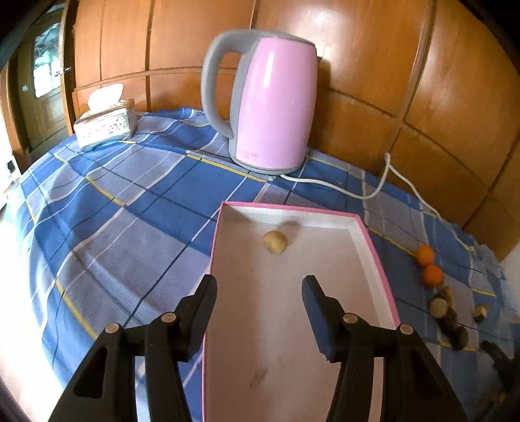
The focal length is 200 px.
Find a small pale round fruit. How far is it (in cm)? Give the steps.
Pixel: (275, 241)
Endpoints: (266, 232), (284, 250)
Apparent span = √((284 - 266)² + (250 - 232)²) = 25 px
True span ≈ 2.9 cm
Depth = focal length · true span / apparent span = 200 · 2.9 / 25 = 23.2 cm
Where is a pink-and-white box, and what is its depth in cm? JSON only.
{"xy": [266, 369], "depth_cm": 14.2}
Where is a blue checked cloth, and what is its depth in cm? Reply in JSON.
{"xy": [116, 223], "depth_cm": 23.1}
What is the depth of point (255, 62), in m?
0.214
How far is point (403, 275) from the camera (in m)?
0.239
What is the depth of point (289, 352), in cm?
15.5
